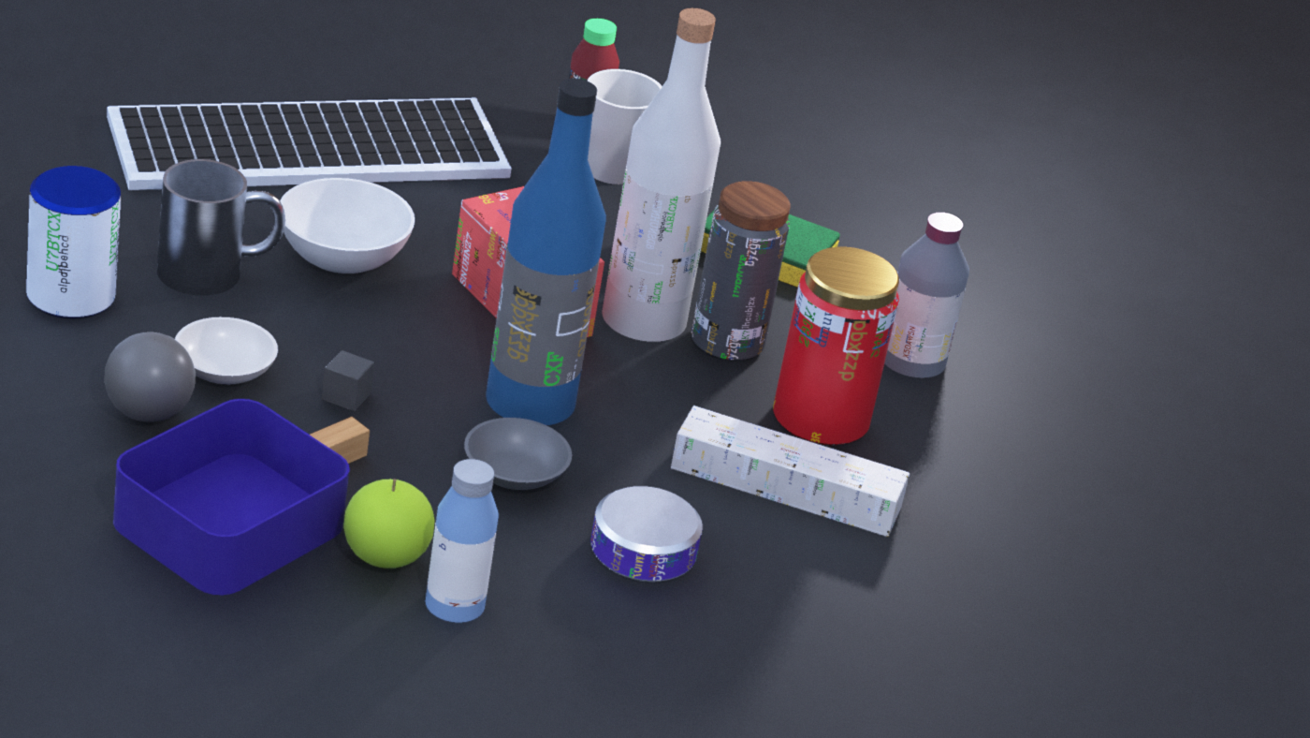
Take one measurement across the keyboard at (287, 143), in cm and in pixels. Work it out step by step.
Actual size ≈ 35.7 cm
Edges: (117, 148), (496, 139)
Apparent size = √((496 − 117)² + (148 − 139)²) = 379 px
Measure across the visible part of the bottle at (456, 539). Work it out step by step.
Actual size ≈ 4.4 cm
Edges: (434, 536), (493, 544)
Apparent size = √((493 − 434)² + (544 − 536)²) = 60 px
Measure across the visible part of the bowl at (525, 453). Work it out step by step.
Actual size ≈ 8.4 cm
Edges: (467, 453), (571, 453)
Apparent size = 571 − 467 = 104 px
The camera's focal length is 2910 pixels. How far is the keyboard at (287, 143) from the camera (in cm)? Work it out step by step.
Depth = focal length × actual size / apparent size = 2910 × 35.7 / 379 = 274.1 cm
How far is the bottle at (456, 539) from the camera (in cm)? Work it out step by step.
Depth = focal length × actual size / apparent size = 2910 × 4.4 / 60 = 213.4 cm
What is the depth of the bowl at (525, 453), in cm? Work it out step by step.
Depth = focal length × actual size / apparent size = 2910 × 8.4 / 104 = 235.0 cm
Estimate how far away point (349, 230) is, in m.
2.614
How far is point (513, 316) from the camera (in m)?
2.371
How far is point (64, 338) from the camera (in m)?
2.423
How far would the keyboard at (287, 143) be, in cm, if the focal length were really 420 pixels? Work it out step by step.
Depth = focal length × actual size / apparent size = 420 × 35.7 / 379 = 39.6 cm
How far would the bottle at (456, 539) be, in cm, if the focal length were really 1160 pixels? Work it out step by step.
Depth = focal length × actual size / apparent size = 1160 × 4.4 / 60 = 85.1 cm
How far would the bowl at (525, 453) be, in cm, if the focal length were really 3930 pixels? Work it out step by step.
Depth = focal length × actual size / apparent size = 3930 × 8.4 / 104 = 317.4 cm
